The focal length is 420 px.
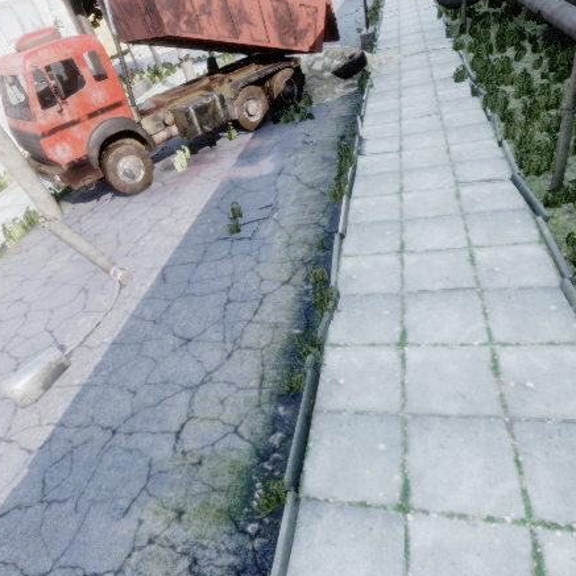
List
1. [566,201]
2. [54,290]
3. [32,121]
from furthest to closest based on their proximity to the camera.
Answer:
[32,121], [54,290], [566,201]

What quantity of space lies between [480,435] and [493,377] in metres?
0.76

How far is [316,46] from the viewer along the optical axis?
13.6 metres

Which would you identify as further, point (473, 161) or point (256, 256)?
point (473, 161)

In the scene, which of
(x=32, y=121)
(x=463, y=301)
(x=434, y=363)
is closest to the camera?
(x=434, y=363)

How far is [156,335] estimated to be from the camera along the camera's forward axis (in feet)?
21.5

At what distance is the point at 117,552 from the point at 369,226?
19.6ft

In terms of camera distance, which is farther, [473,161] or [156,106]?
[156,106]

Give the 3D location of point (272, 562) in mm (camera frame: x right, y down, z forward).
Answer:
(-144, 2421, 3727)

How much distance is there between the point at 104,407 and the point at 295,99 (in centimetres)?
1177

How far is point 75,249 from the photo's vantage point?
9.28m

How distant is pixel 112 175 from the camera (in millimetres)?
10763

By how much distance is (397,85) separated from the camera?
1376cm

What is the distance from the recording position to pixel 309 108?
549 inches

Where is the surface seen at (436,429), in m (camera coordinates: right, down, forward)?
(1.52, 1.45, 4.35)

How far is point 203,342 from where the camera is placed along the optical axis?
6.18 m

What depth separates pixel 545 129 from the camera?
8.84 meters

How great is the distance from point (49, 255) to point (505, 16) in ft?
60.7

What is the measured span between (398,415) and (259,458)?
1570 millimetres

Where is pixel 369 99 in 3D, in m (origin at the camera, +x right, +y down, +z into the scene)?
(2.54, -5.91, 13.24)

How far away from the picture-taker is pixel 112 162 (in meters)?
10.7

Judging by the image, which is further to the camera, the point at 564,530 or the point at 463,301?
the point at 463,301

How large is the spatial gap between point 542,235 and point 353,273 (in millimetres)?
2816
